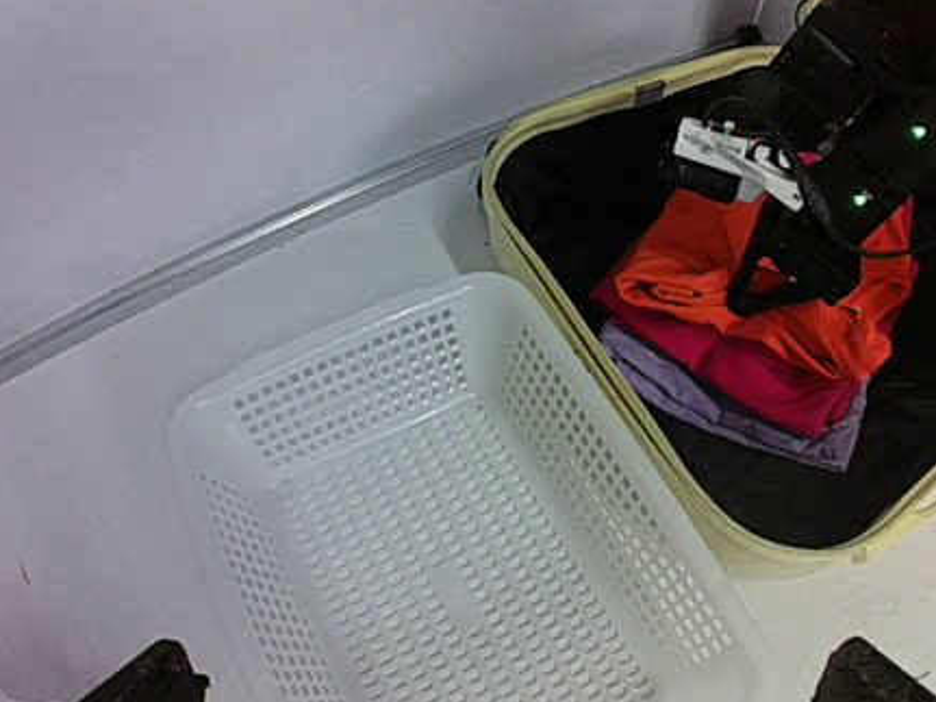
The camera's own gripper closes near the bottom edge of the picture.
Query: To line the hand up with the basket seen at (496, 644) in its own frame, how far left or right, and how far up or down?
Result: 1.4 cm to the left, then 31.4 cm down
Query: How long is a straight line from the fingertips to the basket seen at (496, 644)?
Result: ~41.2 cm
